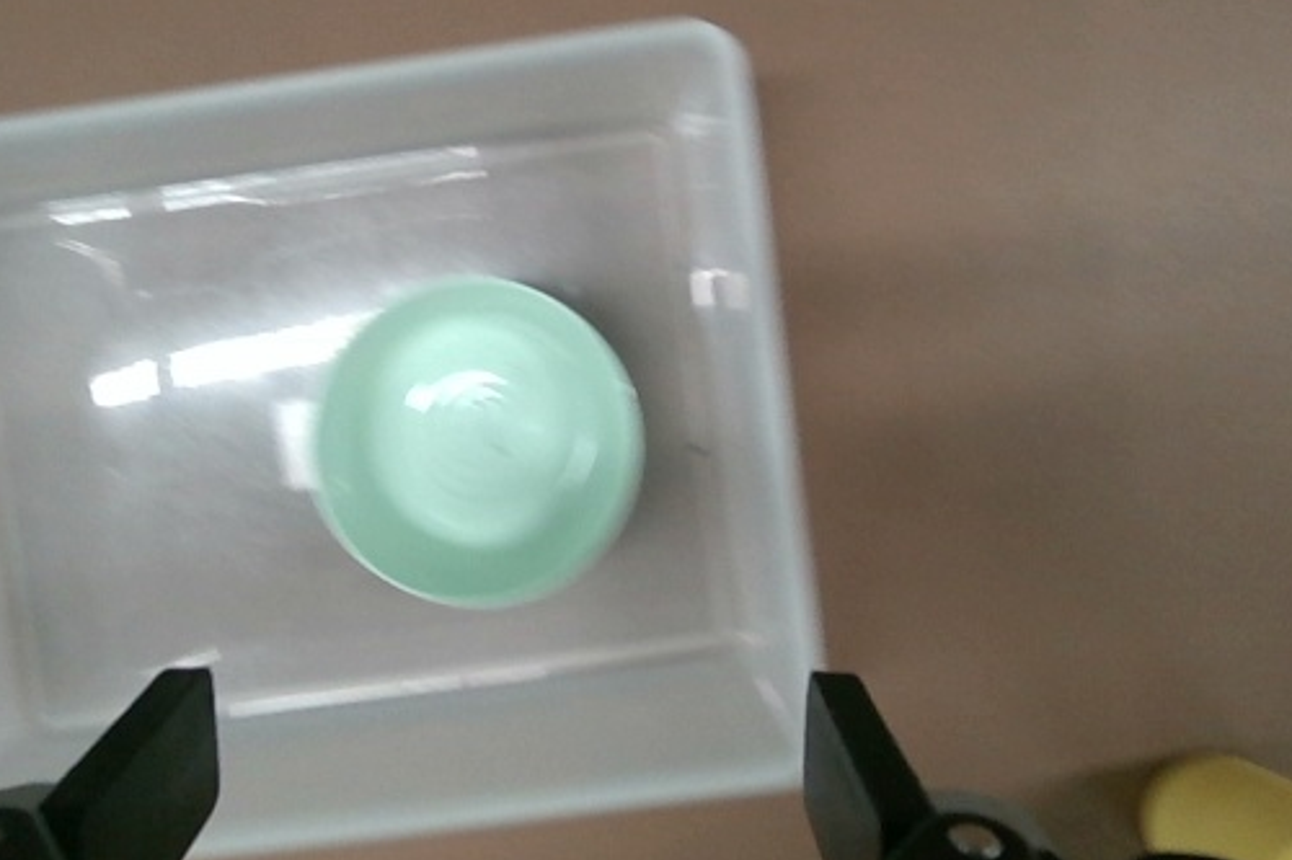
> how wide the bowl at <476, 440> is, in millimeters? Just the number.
127
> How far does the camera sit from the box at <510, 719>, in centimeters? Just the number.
38.4
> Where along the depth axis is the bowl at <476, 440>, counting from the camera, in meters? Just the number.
0.407
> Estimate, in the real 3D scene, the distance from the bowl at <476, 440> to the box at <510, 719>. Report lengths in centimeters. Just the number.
10.9
